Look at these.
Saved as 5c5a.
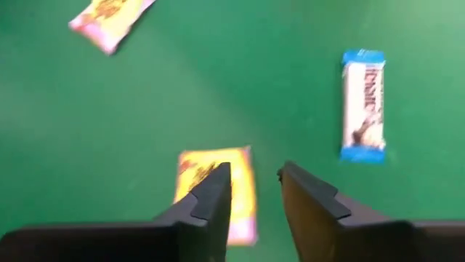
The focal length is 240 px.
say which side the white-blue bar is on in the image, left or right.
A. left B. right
B
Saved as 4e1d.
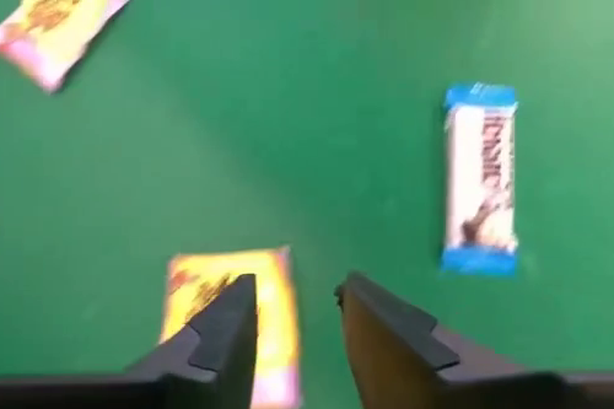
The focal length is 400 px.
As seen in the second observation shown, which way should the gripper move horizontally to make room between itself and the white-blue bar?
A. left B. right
A
